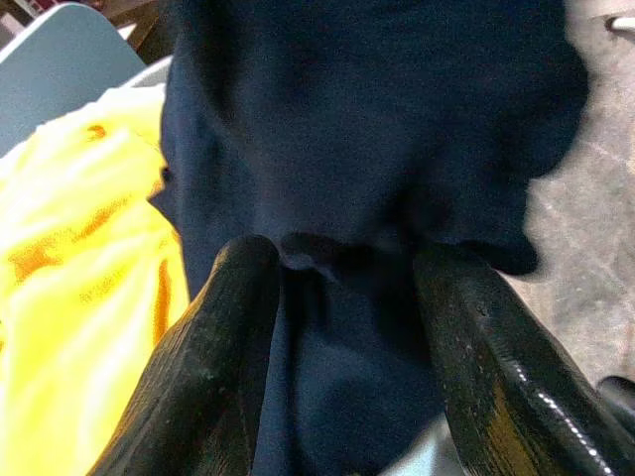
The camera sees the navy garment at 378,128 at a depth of eighty millimetres.
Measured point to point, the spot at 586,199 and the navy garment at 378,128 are eight hundred eighteen millimetres apart.
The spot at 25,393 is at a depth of one hundred forty-five millimetres.
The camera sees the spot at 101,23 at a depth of three hundred eighty-six millimetres.
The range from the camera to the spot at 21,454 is one hundred thirty-five millimetres.
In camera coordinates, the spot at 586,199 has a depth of seven hundred thirty-four millimetres.
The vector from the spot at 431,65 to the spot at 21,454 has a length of one hundred seventy-one millimetres.
